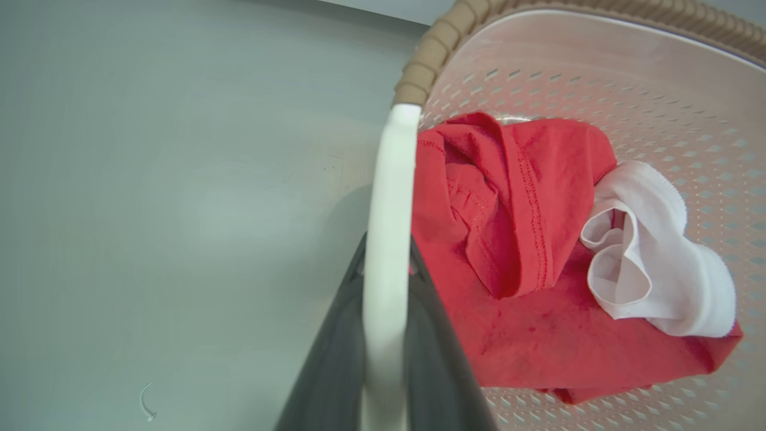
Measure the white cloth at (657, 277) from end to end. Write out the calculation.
True size ≈ 10.7 cm
Opposite edges: (597, 183), (694, 334)
Size in the image = √((694 − 597)² + (334 − 183)²) = 179 px
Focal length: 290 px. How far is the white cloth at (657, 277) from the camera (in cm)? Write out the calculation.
Distance from the camera = focal length × true size / size in the image = 290 × 10.7 / 179 = 17.3 cm
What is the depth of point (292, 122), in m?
0.22
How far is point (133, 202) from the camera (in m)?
0.20
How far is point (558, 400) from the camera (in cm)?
19.9
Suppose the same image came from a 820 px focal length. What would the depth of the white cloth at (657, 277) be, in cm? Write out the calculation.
Distance from the camera = focal length × true size / size in the image = 820 × 10.7 / 179 = 49.0 cm
